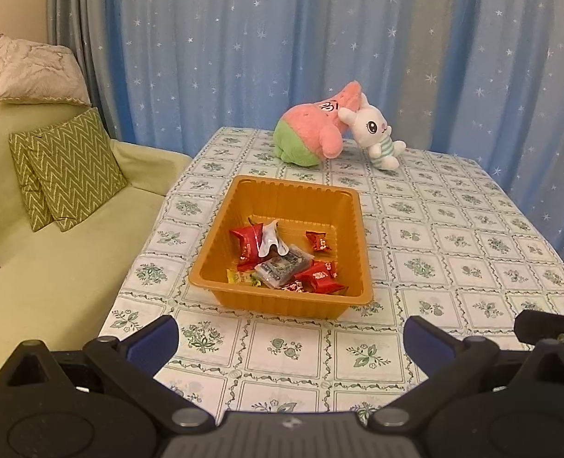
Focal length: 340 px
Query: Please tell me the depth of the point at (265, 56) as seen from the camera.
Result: 1.040 m.
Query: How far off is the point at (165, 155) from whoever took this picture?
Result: 1.243 m.
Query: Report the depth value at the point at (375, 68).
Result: 0.966 m.
